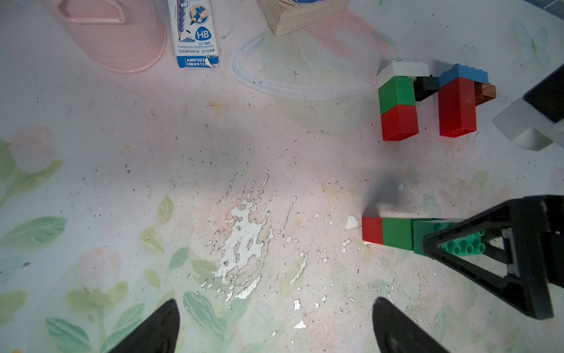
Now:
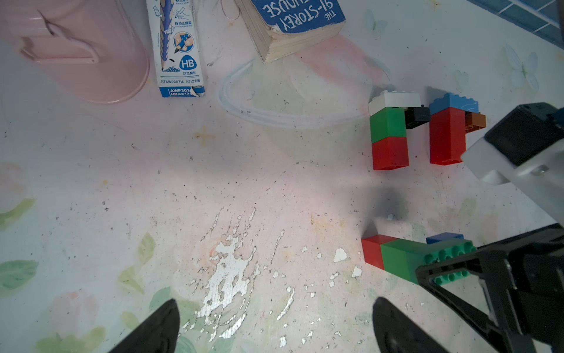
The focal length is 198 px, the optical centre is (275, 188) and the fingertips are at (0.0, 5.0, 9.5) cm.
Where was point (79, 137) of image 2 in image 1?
[103, 104]
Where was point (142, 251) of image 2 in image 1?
[162, 212]
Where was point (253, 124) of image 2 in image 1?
[264, 94]
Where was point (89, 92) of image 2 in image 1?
[113, 59]
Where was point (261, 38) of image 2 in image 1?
[272, 9]
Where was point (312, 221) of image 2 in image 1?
[323, 188]
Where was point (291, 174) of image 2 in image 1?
[302, 143]
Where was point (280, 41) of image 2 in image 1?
[290, 12]
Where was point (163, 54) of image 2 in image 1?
[179, 26]
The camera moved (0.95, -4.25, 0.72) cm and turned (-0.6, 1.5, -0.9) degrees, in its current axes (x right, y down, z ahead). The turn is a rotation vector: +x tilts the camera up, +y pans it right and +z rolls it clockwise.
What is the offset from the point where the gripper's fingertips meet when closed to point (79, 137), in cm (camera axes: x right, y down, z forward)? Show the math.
Match in image 1: (103, 104)
Lens distortion: small, but non-square pixels can throw off triangulation
Estimated depth ≈ 20.6 cm
Right of the camera ≈ -20.4 cm
Down from the camera ≈ -5.1 cm
Offset = (right, down, depth) - fingertips = (-20.4, -5.1, 20.6) - (0.0, 5.0, 9.5) = (-20.4, -10.1, 11.1) cm
Would the fingertips close on that exact spot? no
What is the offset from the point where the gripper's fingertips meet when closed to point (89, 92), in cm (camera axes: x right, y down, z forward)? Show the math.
Match in image 1: (113, 59)
Lens distortion: small, but non-square pixels can throw off triangulation
Estimated depth ≈ 19.3 cm
Right of the camera ≈ -18.2 cm
Down from the camera ≈ -8.8 cm
Offset = (right, down, depth) - fingertips = (-18.2, -8.8, 19.3) - (0.0, 5.0, 9.5) = (-18.2, -13.8, 9.8) cm
Would the fingertips close on that exact spot? no
